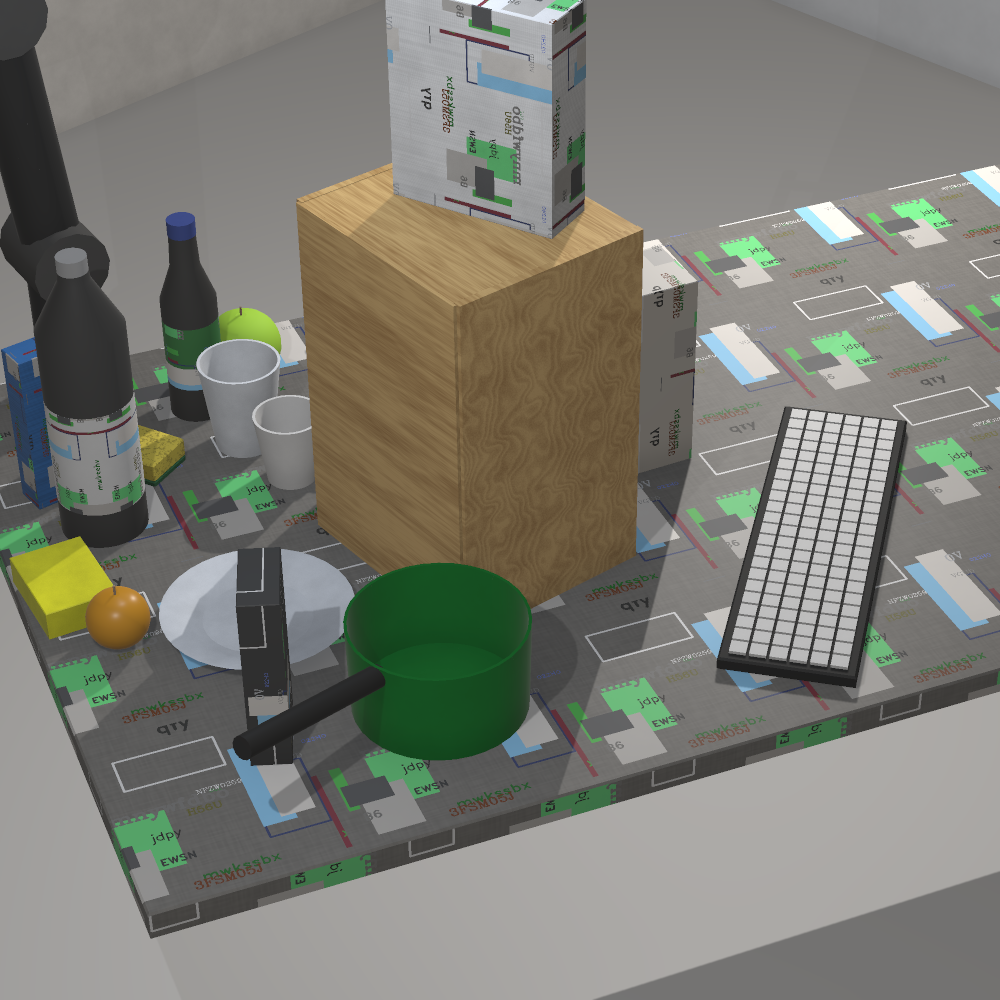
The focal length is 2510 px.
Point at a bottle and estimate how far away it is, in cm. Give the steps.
Position in the image: (186, 318)
Endpoints: (161, 319), (218, 314)
Size in pixels = √((218 - 161)² + (319 - 314)²) = 57 px
Real size ≈ 5.9 cm
Depth = focal length · real size / size in pixels = 2510 · 5.9 / 57 = 259.8 cm
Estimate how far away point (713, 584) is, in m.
2.448
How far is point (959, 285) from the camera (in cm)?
289.7
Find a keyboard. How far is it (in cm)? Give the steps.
Position in the image: (815, 548)
Endpoints: (751, 532), (880, 558)
Size in pixels = √((880 - 751)² + (558 - 532)²) = 132 px
Real size ≈ 13.0 cm
Depth = focal length · real size / size in pixels = 2510 · 13.0 / 132 = 247.2 cm
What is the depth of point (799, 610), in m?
2.391
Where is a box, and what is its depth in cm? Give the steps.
Position in the image: (59, 584)
Endpoints: (28, 605), (97, 562)
Size in pixels = √((97 - 28)² + (605 - 562)²) = 81 px
Real size ≈ 8.0 cm
Depth = focal length · real size / size in pixels = 2510 · 8.0 / 81 = 247.9 cm
